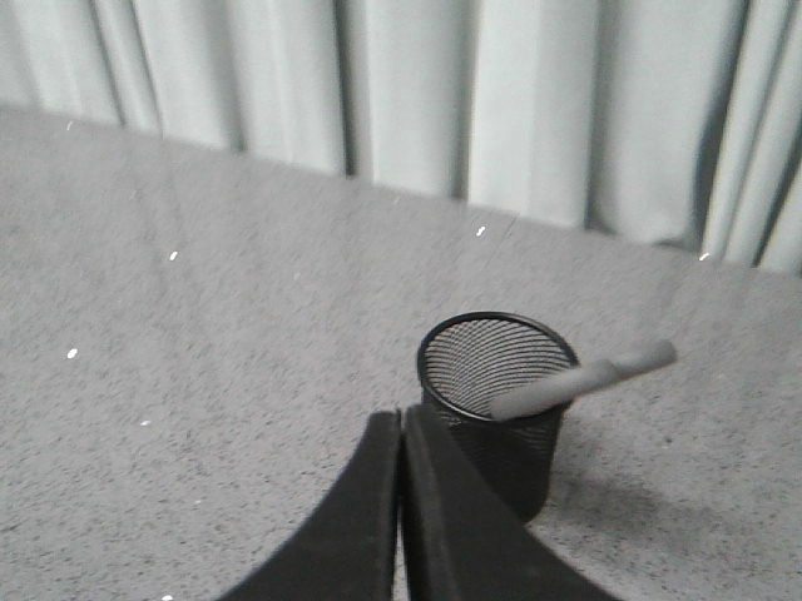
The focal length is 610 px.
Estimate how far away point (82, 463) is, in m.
0.393
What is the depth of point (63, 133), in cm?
82.5
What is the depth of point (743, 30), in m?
0.530
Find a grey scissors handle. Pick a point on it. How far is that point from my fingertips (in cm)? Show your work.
Where the fingertips would meet: at (409, 454), depth ~ 11.7 cm
Grey scissors handle: at (584, 380), depth ~ 23.3 cm
Forward = object depth - fingertip depth = 23.3 - 11.7 = 11.6 cm
Right of the fingertips ~ 6.7 cm
Down from the fingertips ~ 0.3 cm
Distance = sqrt(forward**2 + right**2 + down**2) = sqrt(11.6**2 + 6.7**2 + 0.3**2) = 13.4 cm
